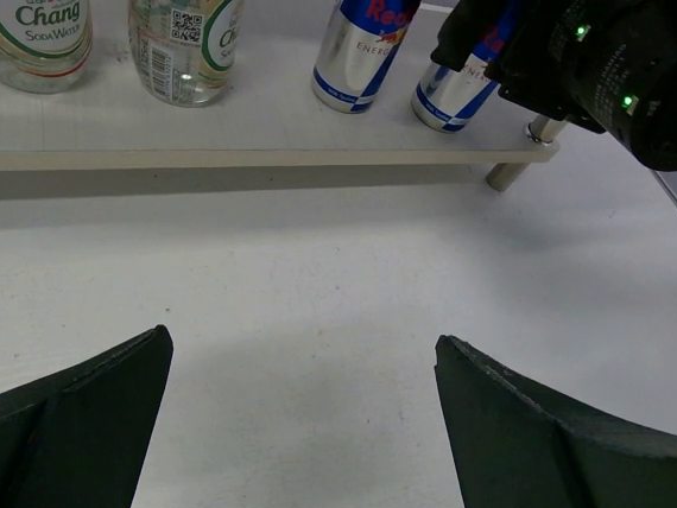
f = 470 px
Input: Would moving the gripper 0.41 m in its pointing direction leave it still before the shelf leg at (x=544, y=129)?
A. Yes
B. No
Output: B.
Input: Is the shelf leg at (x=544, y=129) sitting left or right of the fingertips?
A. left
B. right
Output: B.
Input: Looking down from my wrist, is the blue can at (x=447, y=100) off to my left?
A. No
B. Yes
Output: A.
